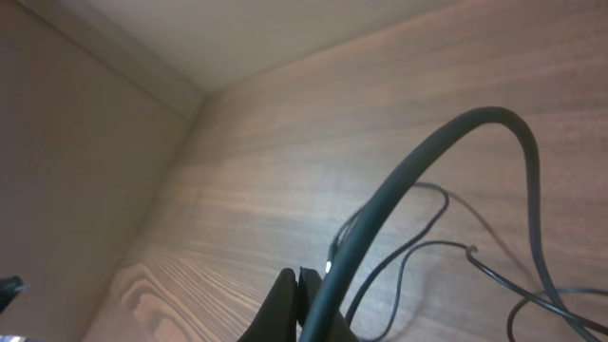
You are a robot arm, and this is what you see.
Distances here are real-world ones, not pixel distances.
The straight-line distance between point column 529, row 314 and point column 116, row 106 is 37.9 inches.
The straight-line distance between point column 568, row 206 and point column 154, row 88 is 38.3 inches.
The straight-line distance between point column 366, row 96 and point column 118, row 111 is 27.6 inches.
